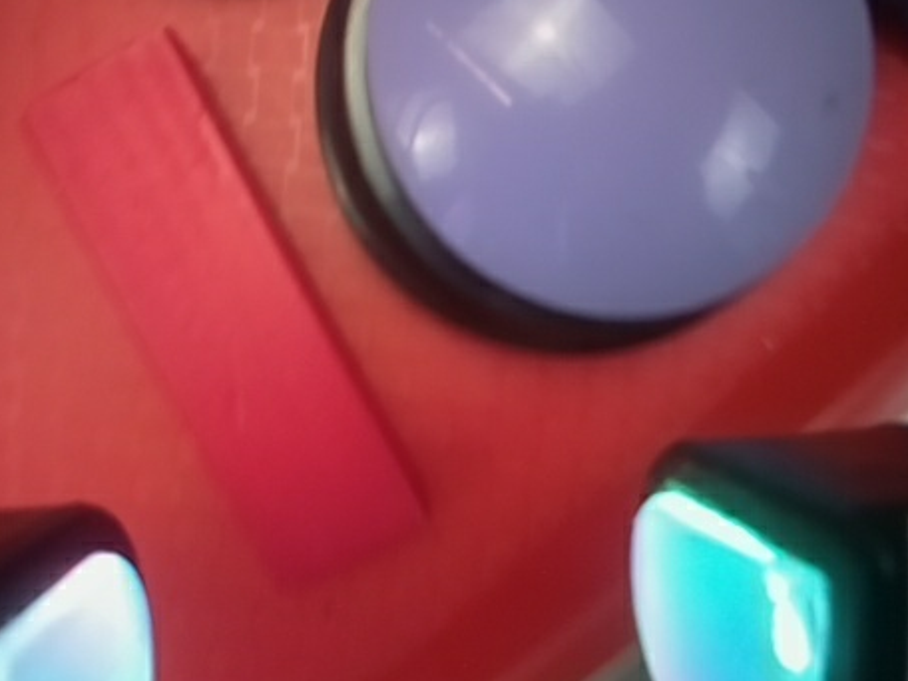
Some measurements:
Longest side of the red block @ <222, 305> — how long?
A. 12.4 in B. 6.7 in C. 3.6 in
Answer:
C. 3.6 in
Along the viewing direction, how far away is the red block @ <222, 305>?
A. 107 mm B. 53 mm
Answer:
A. 107 mm
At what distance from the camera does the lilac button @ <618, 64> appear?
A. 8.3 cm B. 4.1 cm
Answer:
A. 8.3 cm
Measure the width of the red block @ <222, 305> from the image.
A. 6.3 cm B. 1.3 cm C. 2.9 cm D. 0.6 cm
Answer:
C. 2.9 cm
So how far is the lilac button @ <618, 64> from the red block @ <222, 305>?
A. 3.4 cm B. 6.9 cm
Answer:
B. 6.9 cm
